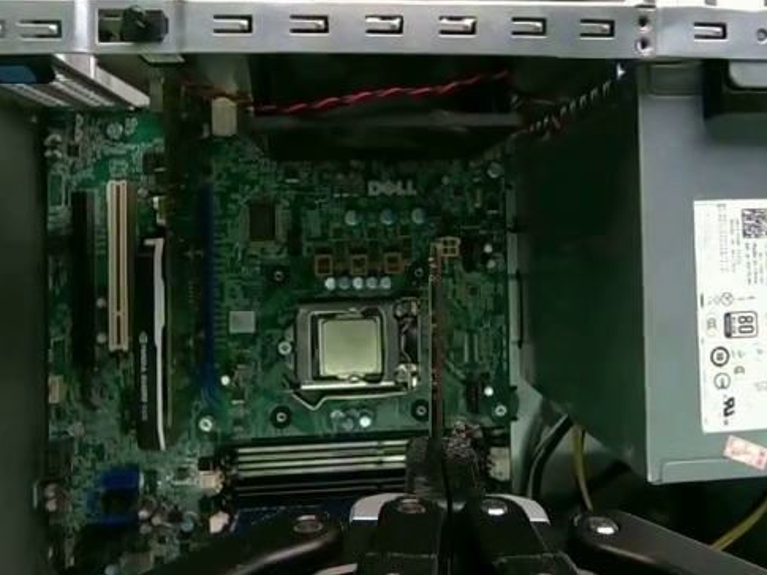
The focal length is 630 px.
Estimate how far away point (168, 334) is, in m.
0.26
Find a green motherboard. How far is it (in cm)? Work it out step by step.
Pixel: (261, 316)
Opposite edges: (50, 347), (508, 325)
Size in pixels = sqrt((508 - 50)^2 + (347 - 325)^2) = 459 px
True size: about 24.3 cm
Distance = focal length * true size / size in pixels = 630 * 24.3 / 459 = 33.4 cm
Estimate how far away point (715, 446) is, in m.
0.21
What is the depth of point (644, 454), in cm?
20.8
